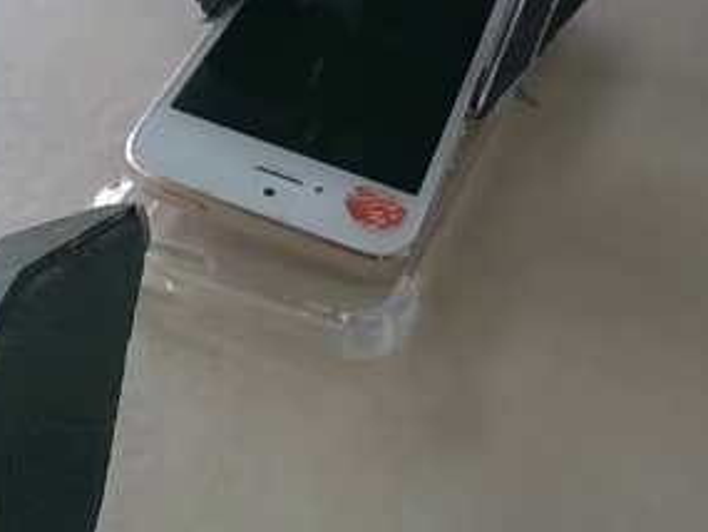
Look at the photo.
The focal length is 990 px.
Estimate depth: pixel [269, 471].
Approx. 153 mm

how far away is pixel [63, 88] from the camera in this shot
Approx. 207 mm

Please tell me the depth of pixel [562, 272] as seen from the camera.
Approx. 183 mm

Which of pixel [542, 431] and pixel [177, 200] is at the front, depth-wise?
Pixel [542, 431]

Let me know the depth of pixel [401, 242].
Approx. 171 mm

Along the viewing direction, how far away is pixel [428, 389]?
Approx. 165 mm

